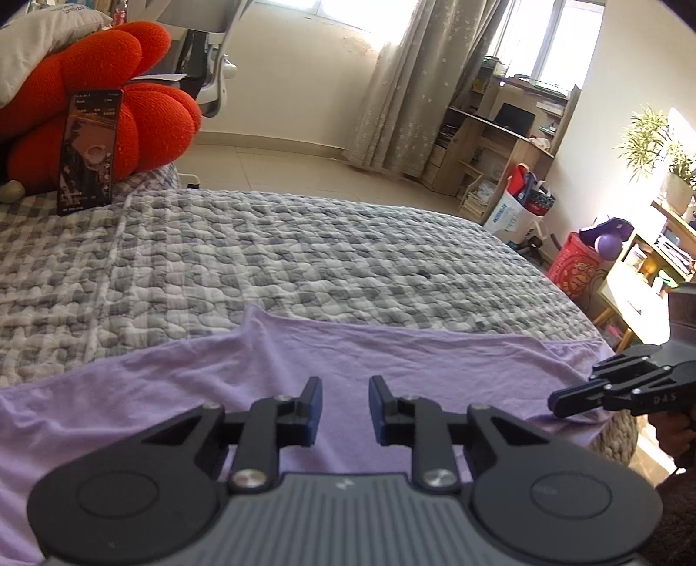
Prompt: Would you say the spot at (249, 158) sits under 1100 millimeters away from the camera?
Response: no

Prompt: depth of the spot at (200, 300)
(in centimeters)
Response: 23.1 centimeters

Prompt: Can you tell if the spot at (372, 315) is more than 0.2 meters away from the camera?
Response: yes

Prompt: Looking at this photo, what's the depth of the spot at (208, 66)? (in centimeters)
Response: 78.4 centimeters

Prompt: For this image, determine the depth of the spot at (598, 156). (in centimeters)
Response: 133.8 centimeters

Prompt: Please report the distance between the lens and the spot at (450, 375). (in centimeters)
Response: 23.7 centimeters

